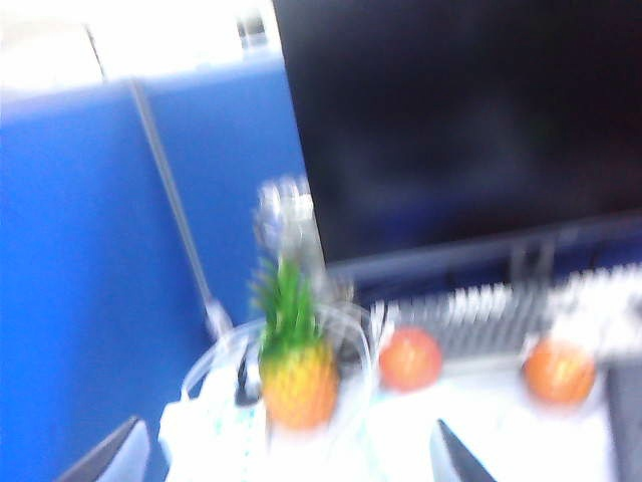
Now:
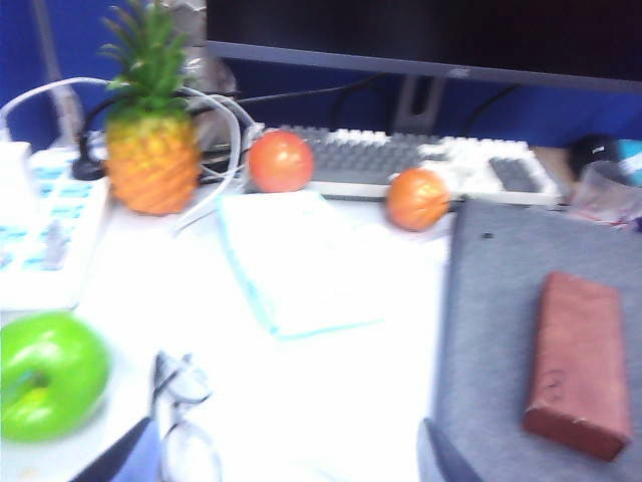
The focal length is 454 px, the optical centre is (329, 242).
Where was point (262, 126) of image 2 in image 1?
[382, 311]
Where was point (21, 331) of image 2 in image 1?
out of view
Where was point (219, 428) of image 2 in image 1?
out of view
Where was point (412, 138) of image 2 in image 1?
[534, 287]
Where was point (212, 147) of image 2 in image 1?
[343, 343]
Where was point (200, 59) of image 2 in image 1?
[322, 278]
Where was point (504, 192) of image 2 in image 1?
out of view
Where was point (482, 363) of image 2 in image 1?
out of view
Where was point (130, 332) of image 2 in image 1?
out of view
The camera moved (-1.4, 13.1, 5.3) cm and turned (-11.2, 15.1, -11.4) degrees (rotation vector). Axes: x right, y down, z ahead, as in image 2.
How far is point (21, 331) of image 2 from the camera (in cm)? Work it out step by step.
Match in image 1: out of view, so can't triangulate
Depth ≈ 28.9 cm
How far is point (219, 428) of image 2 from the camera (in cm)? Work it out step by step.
Match in image 1: out of view, so can't triangulate
Depth ≈ 32.9 cm
